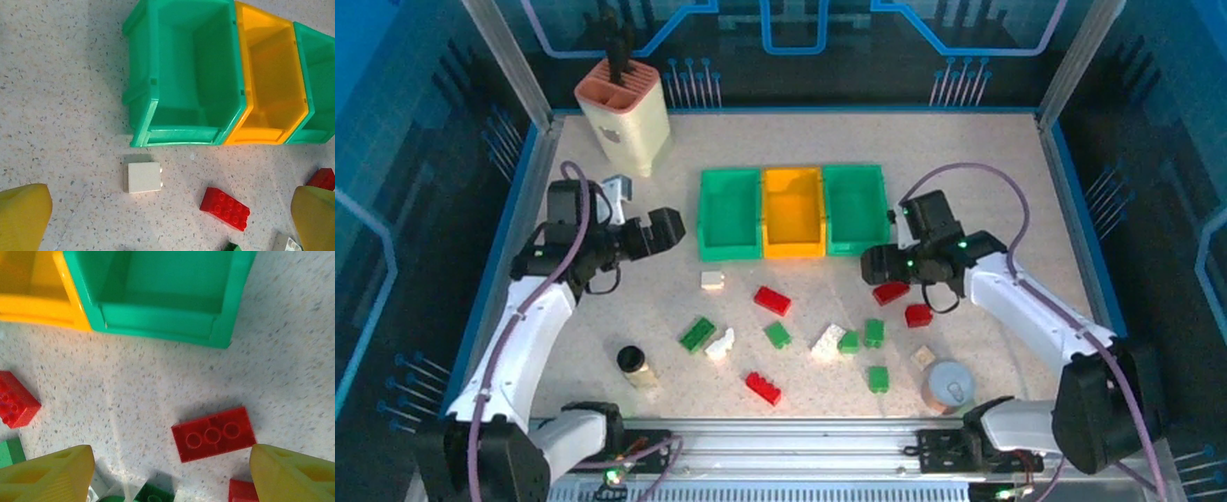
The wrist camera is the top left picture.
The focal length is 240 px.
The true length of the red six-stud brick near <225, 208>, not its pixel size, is 6.6 cm.
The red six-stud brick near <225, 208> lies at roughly 30.4 cm from the camera.
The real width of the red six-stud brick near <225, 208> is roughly 3.2 cm.
